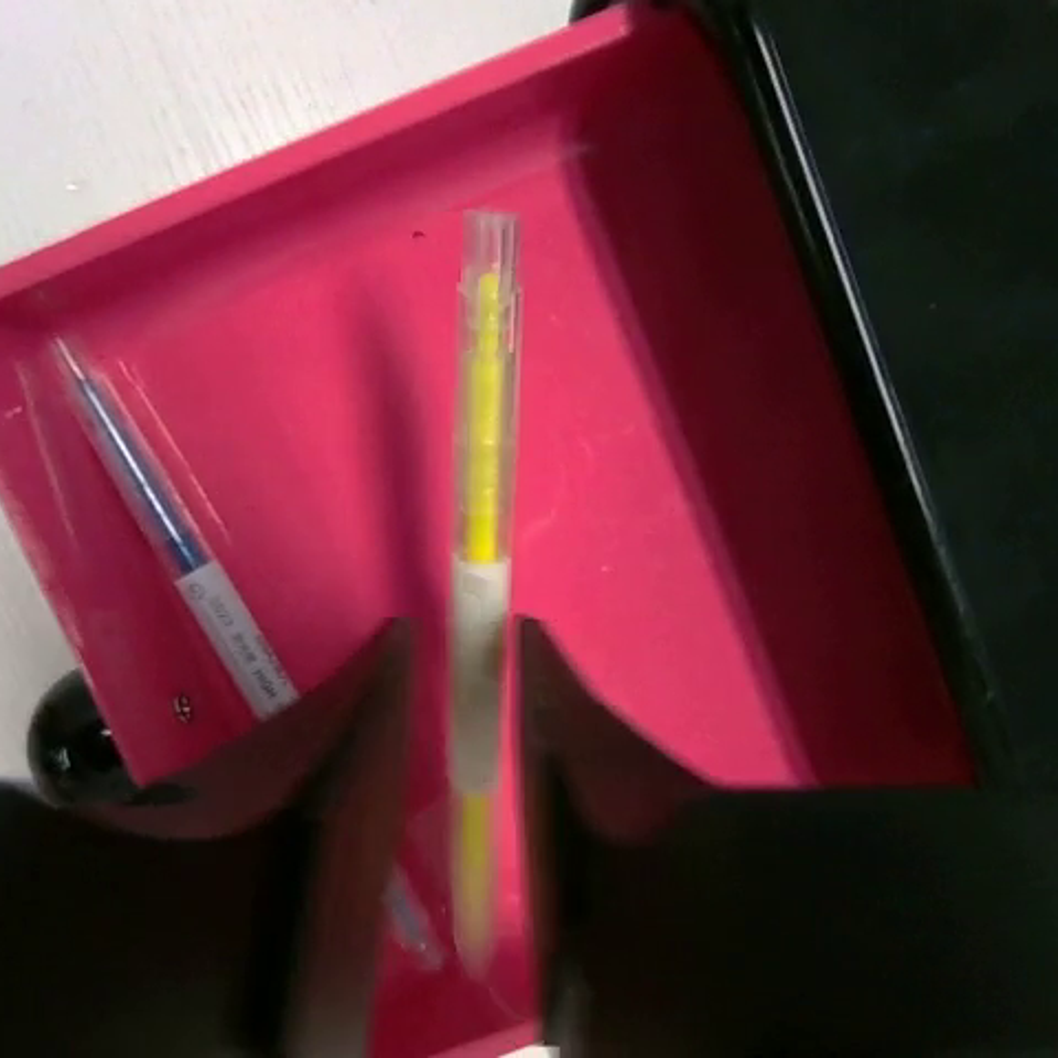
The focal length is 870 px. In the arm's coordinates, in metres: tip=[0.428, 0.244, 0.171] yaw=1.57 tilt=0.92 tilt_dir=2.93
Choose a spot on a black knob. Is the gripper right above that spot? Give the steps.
Black knob: pixel (76, 739)
Going straight down, the gripper lands at: (462, 638)
Offset right in the picture ≈ -0.067 m
Offset up in the picture ≈ -0.020 m
Picture right, in the arm's axes = (cos(yaw), sin(yaw)) = (cos(1.57), sin(1.57)) = (0.001, 1.000)
Picture up, in the arm's axes = (-sin(yaw), cos(yaw)) = (-1.000, 0.001)
Move = offset right × picture right + offset up × picture up = -0.067 × (0.001, 1.000) + (-0.020) × (-1.000, 0.001) = (0.020, -0.067) m
Goal = tip + move = (0.428, 0.244) + (0.020, -0.067) = (0.448, 0.177) m
Distance to move = √(0.020² + (-0.067)²) = 0.070 m
Lined up (within 0.02 m)? 0.070 ≥ 0.02, so no
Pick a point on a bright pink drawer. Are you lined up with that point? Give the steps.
Bright pink drawer: pixel (675, 552)
Going straight down, the gripper lands at: (462, 638)
Offset right in the picture ≈ 0.053 m
Offset up in the picture ≈ 0.015 m
Picture right, in the arm's axes = (cos(yaw), sin(yaw)) = (cos(1.57), sin(1.57)) = (0.001, 1.000)
Picture up, in the arm's axes = (-sin(yaw), cos(yaw)) = (-1.000, 0.001)
Move = offset right × picture right + offset up × picture up = 0.053 × (0.001, 1.000) + 0.015 × (-1.000, 0.001) = (-0.015, 0.053) m
Goal = tip + move = (0.428, 0.244) + (-0.015, 0.053) = (0.413, 0.297) m
Distance to move = √((-0.015)² + 0.053²) = 0.055 m
Lined up (within 0.02 m)? 0.055 ≥ 0.02, so no
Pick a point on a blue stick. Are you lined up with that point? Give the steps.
Blue stick: pixel (146, 497)
Going straight down, the gripper lands at: (462, 638)
Offset right in the picture ≈ -0.056 m
Offset up in the picture ≈ 0.026 m
Picture right, in the arm's axes = (cos(yaw), sin(yaw)) = (cos(1.57), sin(1.57)) = (0.001, 1.000)
Picture up, in the arm's axes = (-sin(yaw), cos(yaw)) = (-1.000, 0.001)
Move = offset right × picture right + offset up × picture up = -0.056 × (0.001, 1.000) + 0.026 × (-1.000, 0.001) = (-0.026, -0.056) m
Goal = tip + move = (0.428, 0.244) + (-0.026, -0.056) = (0.402, 0.188) m
Distance to move = √((-0.026)² + (-0.056)²) = 0.062 m
Lined up (within 0.02 m)? 0.062 ≥ 0.02, so no
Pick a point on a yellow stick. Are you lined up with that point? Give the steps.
Yellow stick: pixel (481, 508)
Going straight down, the gripper lands at: (462, 638)
Offset right in the picture ≈ 0.003 m
Offset up in the picture ≈ 0.023 m
Picture right, in the arm's axes = (cos(yaw), sin(yaw)) = (cos(1.57), sin(1.57)) = (0.001, 1.000)
Picture up, in the arm's axes = (-sin(yaw), cos(yaw)) = (-1.000, 0.001)
Move = offset right × picture right + offset up × picture up = 0.003 × (0.001, 1.000) + 0.023 × (-1.000, 0.001) = (-0.023, 0.003) m
Goal = tip + move = (0.428, 0.244) + (-0.023, 0.003) = (0.405, 0.247) m
Distance to move = √((-0.023)² + 0.003²) = 0.023 m
Lined up (within 0.02 m)? 0.023 ≥ 0.02, so no
